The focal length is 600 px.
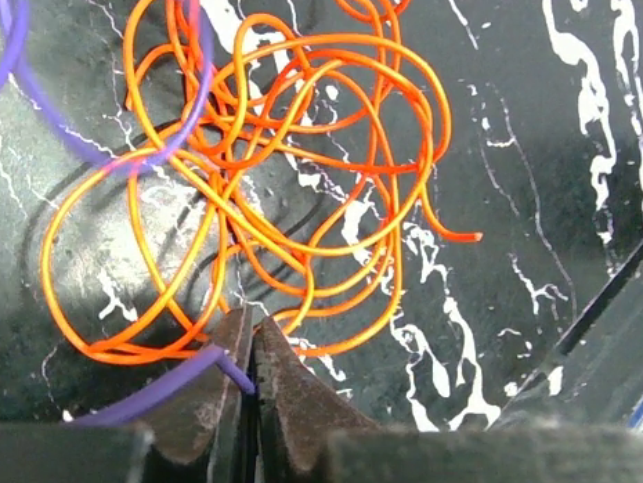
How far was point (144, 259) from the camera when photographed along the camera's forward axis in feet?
0.472

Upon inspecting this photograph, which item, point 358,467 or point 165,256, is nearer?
point 358,467

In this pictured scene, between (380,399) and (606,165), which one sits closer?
(380,399)

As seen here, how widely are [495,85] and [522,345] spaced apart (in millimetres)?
104

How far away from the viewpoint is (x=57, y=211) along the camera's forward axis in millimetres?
138

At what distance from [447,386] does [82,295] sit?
14.0cm

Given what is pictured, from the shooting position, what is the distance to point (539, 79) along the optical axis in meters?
0.252

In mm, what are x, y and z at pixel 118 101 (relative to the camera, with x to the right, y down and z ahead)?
(-51, -35, 146)

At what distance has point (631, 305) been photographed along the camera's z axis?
30.7 cm

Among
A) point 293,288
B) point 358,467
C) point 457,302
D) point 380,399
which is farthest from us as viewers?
point 457,302

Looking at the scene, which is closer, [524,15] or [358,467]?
[358,467]

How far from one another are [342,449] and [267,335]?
0.088 m

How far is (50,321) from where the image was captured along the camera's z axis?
5.43 inches

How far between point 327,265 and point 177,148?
62mm

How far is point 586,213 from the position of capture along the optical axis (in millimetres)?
277

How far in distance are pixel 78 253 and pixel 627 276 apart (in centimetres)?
26.1

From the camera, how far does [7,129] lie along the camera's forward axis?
13.1cm

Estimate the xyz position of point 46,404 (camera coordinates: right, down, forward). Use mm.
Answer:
(-67, 40, 138)

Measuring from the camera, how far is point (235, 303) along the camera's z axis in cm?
16.9

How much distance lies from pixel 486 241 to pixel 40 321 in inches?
6.44

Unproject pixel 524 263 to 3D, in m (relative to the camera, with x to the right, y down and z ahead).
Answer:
(0.081, 0.009, 0.250)

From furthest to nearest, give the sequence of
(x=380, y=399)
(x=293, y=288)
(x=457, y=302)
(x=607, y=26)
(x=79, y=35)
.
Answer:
1. (x=607, y=26)
2. (x=457, y=302)
3. (x=380, y=399)
4. (x=293, y=288)
5. (x=79, y=35)

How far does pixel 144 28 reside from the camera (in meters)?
0.150
